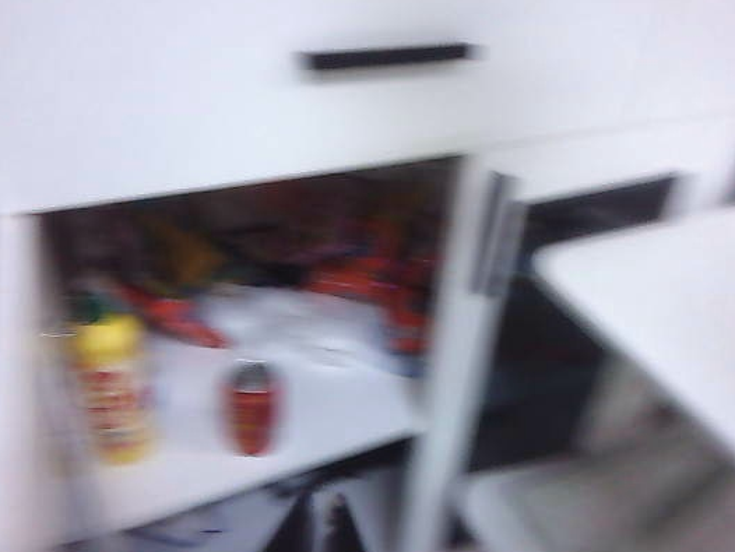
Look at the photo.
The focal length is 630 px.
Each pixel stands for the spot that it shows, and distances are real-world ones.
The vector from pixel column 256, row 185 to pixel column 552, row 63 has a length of 66cm.
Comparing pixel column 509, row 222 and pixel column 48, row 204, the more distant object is pixel column 509, row 222.
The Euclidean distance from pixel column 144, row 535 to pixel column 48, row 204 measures 85cm.
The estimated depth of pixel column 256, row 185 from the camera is 111cm.
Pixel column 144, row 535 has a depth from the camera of 113cm.
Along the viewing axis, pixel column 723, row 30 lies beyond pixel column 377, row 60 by 15cm.
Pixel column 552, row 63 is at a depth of 57cm.
